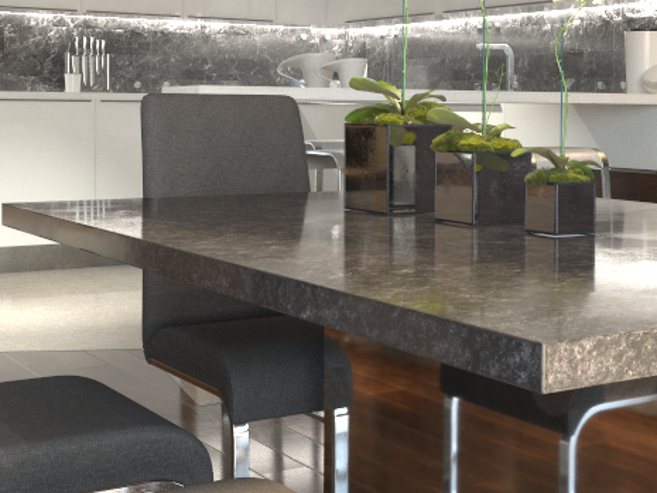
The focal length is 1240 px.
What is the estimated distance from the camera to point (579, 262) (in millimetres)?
1443

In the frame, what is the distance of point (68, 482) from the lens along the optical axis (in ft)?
5.86

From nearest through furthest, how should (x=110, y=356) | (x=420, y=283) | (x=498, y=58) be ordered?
(x=420, y=283) → (x=110, y=356) → (x=498, y=58)

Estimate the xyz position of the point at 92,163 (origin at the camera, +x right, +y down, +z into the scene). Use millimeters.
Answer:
(-1316, -483, 7356)

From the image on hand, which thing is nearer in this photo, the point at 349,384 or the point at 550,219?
the point at 550,219

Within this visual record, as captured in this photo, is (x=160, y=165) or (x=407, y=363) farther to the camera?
(x=160, y=165)

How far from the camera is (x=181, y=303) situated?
2779 millimetres

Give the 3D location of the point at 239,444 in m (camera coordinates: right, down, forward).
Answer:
(-0.16, 0.36, 2.37)

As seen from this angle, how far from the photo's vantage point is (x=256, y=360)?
2385 millimetres

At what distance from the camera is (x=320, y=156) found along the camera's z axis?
13.3 ft

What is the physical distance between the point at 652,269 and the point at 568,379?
447 mm

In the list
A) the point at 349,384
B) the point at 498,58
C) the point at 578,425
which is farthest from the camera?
the point at 498,58

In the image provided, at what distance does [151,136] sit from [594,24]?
13.2 ft

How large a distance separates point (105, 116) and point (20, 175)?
1.86ft

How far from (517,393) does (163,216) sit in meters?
0.66

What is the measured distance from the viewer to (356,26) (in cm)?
822

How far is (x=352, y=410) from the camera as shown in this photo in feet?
7.24

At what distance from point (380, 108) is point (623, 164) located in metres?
3.25

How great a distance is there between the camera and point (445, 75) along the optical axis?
756 centimetres

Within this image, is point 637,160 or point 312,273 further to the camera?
point 637,160

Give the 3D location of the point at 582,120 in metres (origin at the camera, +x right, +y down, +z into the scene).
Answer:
(1.11, -0.55, 5.37)

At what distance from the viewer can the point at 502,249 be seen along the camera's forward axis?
158 centimetres

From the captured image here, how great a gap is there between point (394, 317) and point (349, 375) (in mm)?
1072
